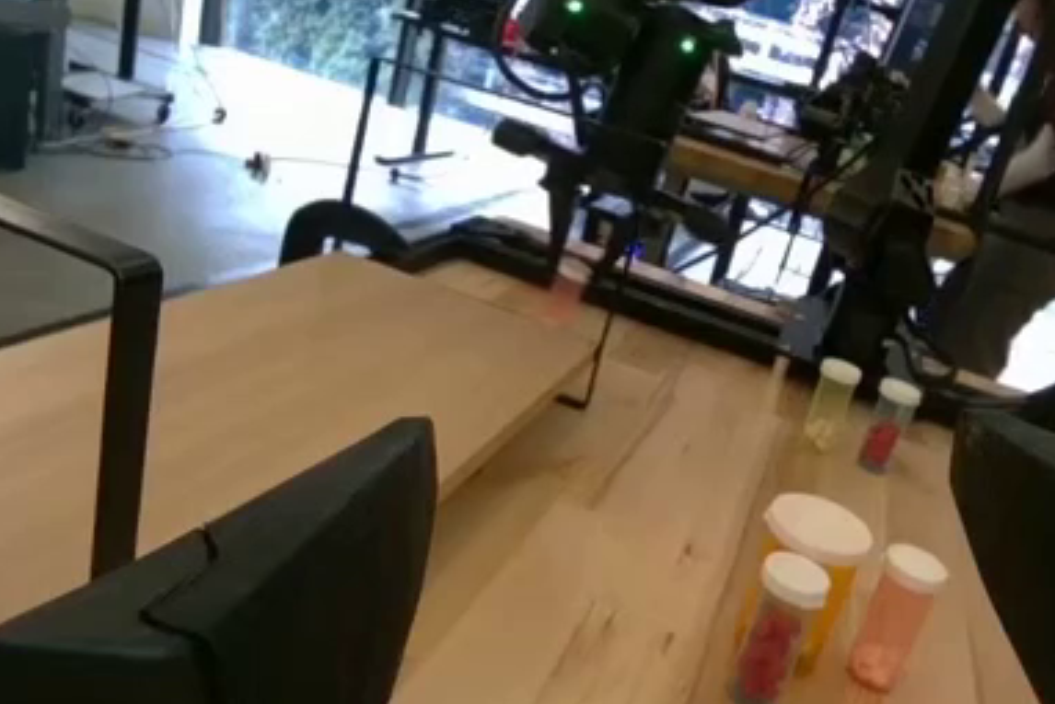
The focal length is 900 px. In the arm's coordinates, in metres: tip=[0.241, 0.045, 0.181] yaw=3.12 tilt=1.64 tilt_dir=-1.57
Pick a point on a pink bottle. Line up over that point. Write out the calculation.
Pink bottle: pixel (912, 581)
Spot straight below the gripper: below the image
Gap right in the image: about 0.160 m
Gap up in the image: about 0.234 m
Image right, in the arm's axes = (cos(yaw), sin(yaw)) = (cos(3.12), sin(3.12)) = (-1.000, 0.022)
Image up, in the arm's axes = (-sin(yaw), cos(yaw)) = (-0.022, -1.000)
Move = gap right * image right + gap up * image up = 0.160 * (-1.000, 0.022) + 0.234 * (-0.022, -1.000) = (-0.165, -0.230) m
New position = tip + move = (0.241, 0.045) + (-0.165, -0.230) = (0.076, -0.185) m
Distance to move = sqrt((-0.165)^2 + (-0.230)^2) = 0.283 m
Already lined up (within 0.02 m)? 0.283 >= 0.02, so no
